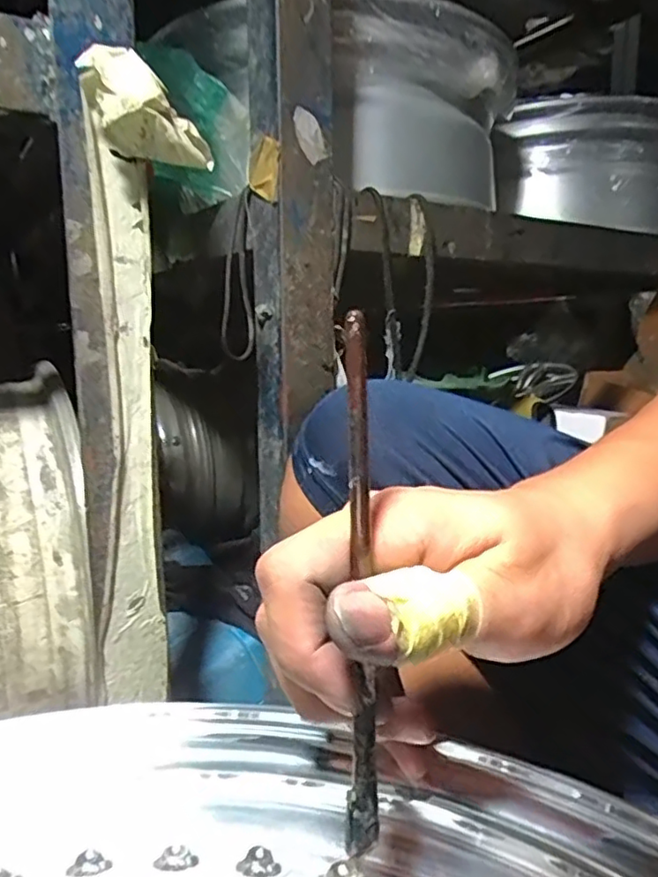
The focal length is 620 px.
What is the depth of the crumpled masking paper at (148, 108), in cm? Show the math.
Edge pixels: (93, 44), (187, 167)
True span across the view ≈ 8.5 cm
Apparent span = √((187 - 93)² + (167 - 44)²) = 155 px
Depth = focal length × true span / apparent span = 620 × 8.5 / 155 = 34.0 cm
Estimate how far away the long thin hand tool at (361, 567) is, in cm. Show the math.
Edge pixels: (358, 311), (365, 855)
True span across the view ≈ 15.6 cm
Apparent span = √((365 - 358)² + (855 - 311)²) = 544 px
Depth = focal length × true span / apparent span = 620 × 15.6 / 544 = 17.8 cm
